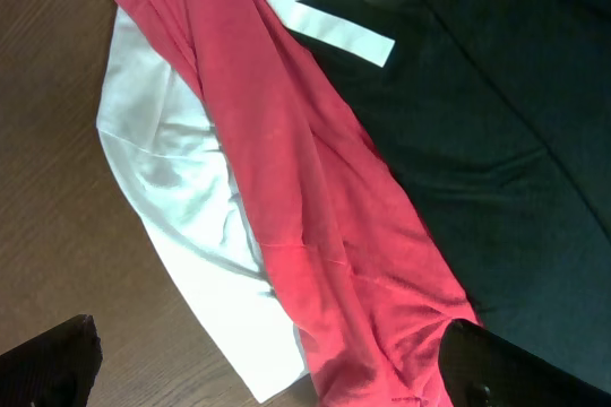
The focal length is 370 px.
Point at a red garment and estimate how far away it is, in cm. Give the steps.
Location: (369, 292)
Edge pixels: (249, 220), (377, 156)
Apparent size = √((377 - 249)² + (220 - 156)²) = 143 px
Physical size ≈ 8.5 cm
Depth = focal length · physical size / apparent size = 370 · 8.5 / 143 = 22.0 cm
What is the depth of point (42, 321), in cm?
27.3
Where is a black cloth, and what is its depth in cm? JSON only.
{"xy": [492, 107], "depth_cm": 19.8}
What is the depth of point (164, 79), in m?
0.229
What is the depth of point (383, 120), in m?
0.212
